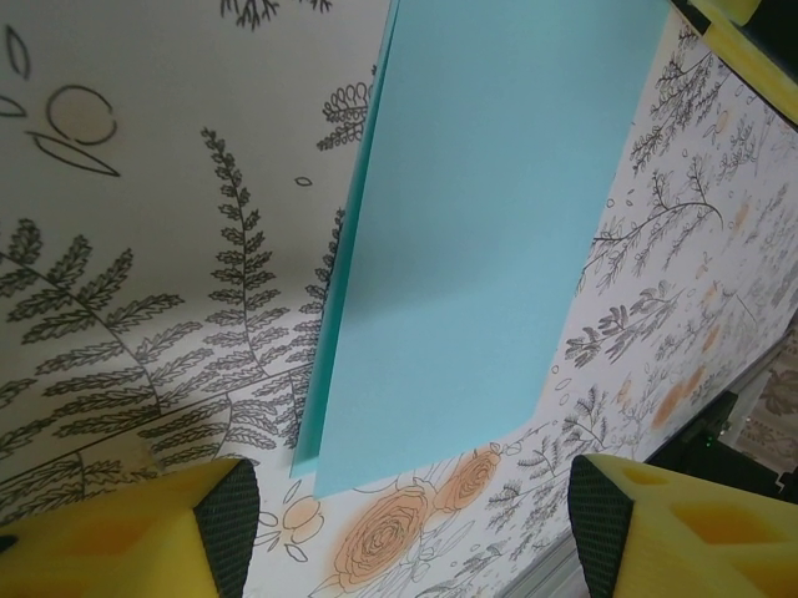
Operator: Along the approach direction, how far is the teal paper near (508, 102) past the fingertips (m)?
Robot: about 0.049 metres
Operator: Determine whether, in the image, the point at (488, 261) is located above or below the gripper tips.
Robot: above
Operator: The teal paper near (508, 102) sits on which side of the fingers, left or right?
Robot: right
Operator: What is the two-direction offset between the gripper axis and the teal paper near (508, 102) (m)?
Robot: 0.022 metres right, 0.064 metres up
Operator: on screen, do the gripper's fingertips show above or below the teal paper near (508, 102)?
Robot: below
